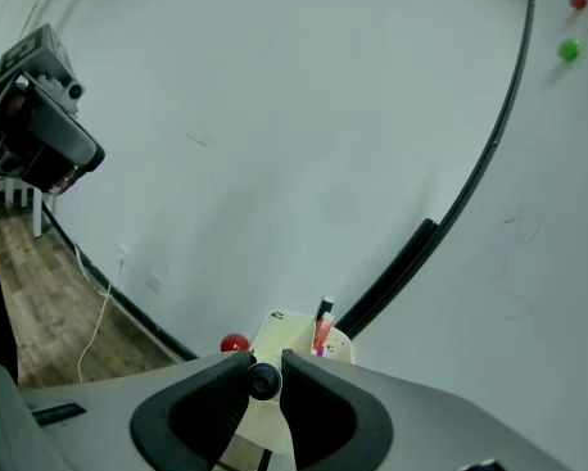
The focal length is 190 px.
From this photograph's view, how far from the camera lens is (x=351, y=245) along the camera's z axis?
0.638m

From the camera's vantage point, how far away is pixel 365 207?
0.611m

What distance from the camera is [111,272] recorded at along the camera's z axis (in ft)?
2.675

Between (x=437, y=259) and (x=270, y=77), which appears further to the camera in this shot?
(x=270, y=77)

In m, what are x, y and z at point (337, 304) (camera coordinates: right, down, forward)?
(0.162, 0.252, 0.684)

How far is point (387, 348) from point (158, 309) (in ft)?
3.481

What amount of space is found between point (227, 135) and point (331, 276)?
2.005 ft

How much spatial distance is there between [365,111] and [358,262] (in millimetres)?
487

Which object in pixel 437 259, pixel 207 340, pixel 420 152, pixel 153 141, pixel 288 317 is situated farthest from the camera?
pixel 207 340

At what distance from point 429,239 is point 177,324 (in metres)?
1.054

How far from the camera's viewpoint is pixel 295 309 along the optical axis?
2.329ft

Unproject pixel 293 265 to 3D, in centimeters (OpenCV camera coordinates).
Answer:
(-0.1, 10.4, 67.7)

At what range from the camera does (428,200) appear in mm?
576

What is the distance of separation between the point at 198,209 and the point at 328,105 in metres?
0.577

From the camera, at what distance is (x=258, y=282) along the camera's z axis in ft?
2.321

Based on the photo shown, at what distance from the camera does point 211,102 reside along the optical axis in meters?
0.598

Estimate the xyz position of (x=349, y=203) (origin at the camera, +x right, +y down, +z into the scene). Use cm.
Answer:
(17.8, -10.3, 61.5)

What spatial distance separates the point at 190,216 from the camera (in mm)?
691

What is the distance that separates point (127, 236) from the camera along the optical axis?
753 millimetres

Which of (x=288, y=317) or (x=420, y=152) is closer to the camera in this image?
(x=288, y=317)

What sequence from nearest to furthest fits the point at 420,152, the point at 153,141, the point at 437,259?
the point at 437,259 < the point at 420,152 < the point at 153,141

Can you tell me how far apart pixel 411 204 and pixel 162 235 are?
0.956 metres

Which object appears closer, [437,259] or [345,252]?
[437,259]
